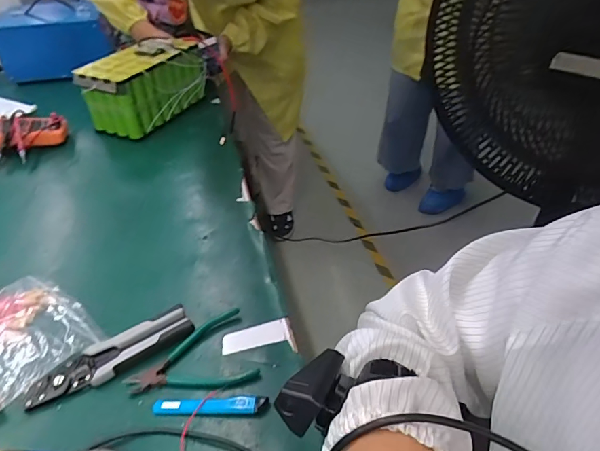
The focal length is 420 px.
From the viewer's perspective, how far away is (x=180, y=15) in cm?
149.2

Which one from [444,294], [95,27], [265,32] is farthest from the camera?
[265,32]

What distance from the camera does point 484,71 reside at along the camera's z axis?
0.557 metres

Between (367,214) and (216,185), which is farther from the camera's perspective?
(367,214)

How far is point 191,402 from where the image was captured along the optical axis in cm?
46.7

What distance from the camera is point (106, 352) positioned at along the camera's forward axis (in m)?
0.514

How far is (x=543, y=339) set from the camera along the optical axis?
0.269 meters

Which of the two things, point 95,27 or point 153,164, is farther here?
point 95,27

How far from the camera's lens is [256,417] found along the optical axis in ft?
1.499

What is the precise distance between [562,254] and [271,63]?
4.257 feet

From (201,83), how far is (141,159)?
0.287 m

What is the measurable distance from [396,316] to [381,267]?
4.085 ft

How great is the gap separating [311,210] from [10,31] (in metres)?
1.138

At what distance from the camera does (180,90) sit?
977 mm

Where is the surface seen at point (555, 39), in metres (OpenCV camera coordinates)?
(0.322, -0.235, 0.535)

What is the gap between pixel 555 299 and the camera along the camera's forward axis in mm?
264

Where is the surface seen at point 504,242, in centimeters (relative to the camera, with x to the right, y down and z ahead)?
(17.5, 1.4, 36.4)

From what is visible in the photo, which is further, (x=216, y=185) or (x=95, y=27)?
(x=95, y=27)

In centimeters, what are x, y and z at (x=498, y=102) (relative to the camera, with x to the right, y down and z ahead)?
(27.8, -17.2, 59.6)

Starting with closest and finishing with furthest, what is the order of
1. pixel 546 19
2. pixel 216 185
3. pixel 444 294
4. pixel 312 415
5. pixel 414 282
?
pixel 312 415
pixel 444 294
pixel 414 282
pixel 546 19
pixel 216 185

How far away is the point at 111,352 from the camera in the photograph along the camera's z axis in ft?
1.685

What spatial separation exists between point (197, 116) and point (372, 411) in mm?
919

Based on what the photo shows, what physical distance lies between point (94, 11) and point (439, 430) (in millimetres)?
1314
